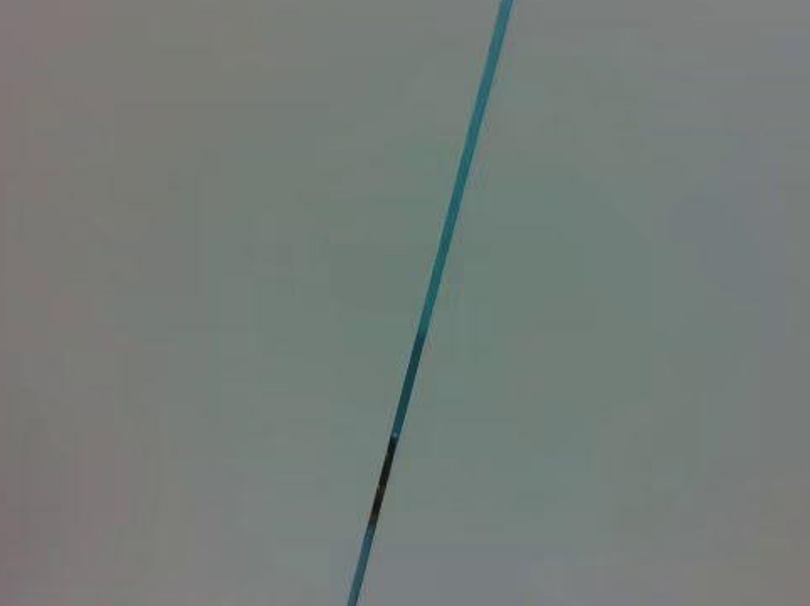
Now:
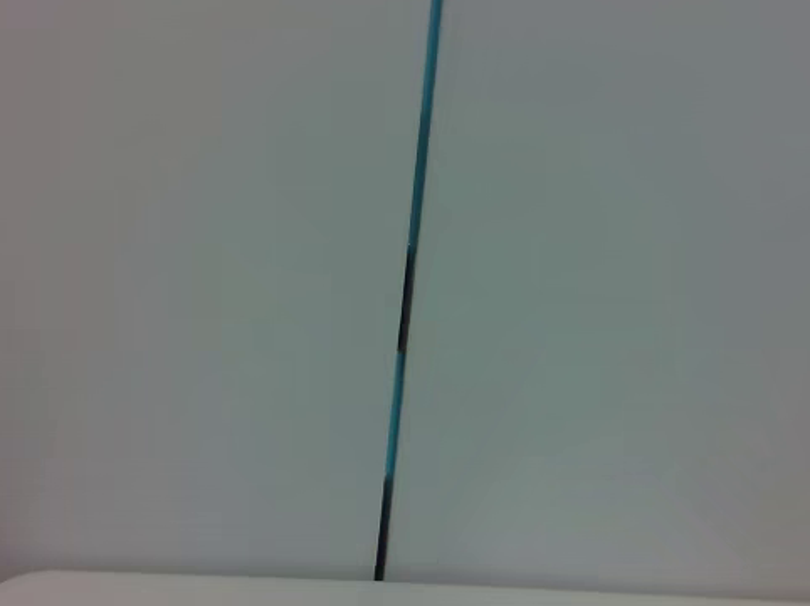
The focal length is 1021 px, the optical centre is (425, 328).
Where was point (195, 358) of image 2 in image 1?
[190, 497]
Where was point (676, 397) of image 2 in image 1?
out of view
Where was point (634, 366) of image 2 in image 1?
[581, 578]
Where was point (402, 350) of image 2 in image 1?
[373, 523]
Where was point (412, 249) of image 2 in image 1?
[396, 432]
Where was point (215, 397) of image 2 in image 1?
[200, 537]
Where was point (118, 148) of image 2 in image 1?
[166, 306]
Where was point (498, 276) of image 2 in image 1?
[468, 470]
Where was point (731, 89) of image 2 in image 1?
[688, 344]
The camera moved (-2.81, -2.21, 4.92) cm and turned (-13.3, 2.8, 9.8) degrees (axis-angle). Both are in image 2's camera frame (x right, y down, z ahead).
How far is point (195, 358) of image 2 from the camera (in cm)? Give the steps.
Same point in image 1: (190, 497)
Lens distortion: small
With the camera's turn undone = (190, 497) rotated by (13.3, -2.8, -9.8) degrees = (153, 302)
Shift in y = 302 − 358 = -56 px
Pixels from centre = 302 − 328 = -26 px
Depth = (focal length × move down − pixels from centre × move ahead) / shift = (1021 × (-2.21) − (-26) × 4.92) / (-56) = (-2256.41 − (-127.92)) / (-56) = -2128.49 / (-56) = 38.0 cm
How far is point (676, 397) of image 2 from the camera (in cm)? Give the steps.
Same point in image 1: out of view, so can't triangulate
Estimated depth ≈ 40.6 cm
